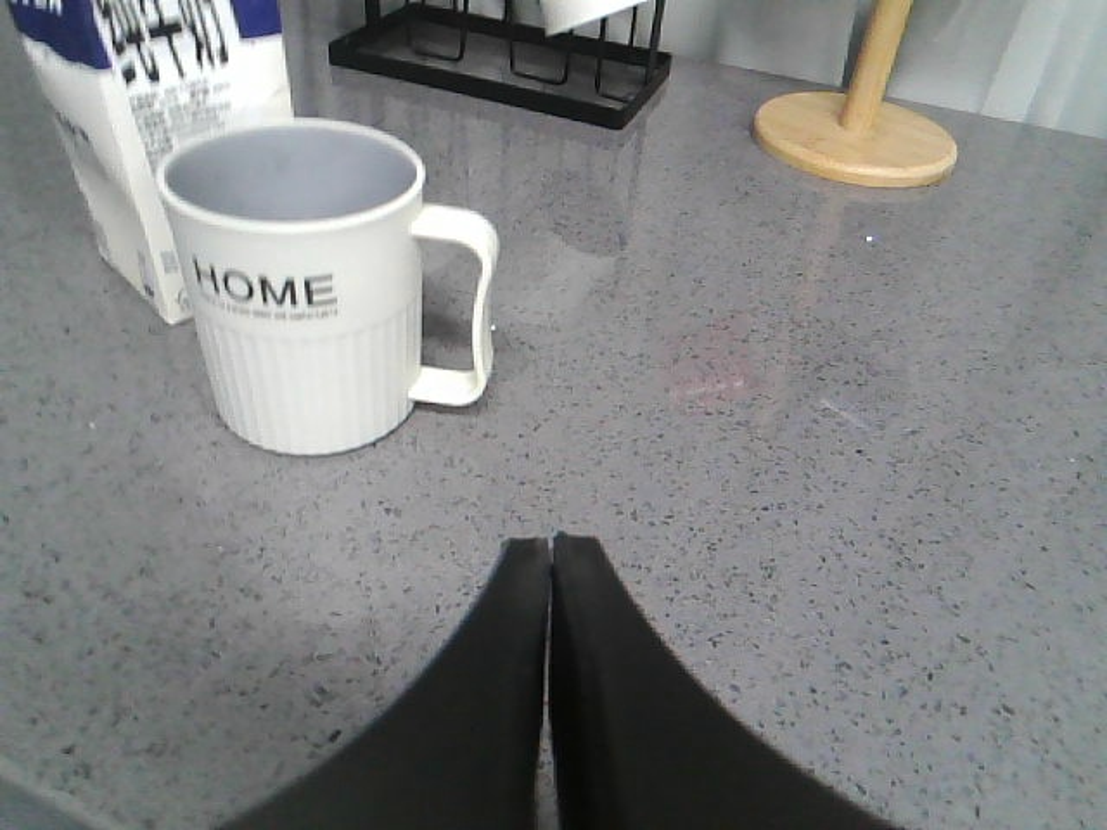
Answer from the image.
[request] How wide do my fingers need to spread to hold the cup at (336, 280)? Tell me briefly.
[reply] 10.3 centimeters
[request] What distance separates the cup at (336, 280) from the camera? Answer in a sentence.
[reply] The cup at (336, 280) sits about 26.8 centimeters away.
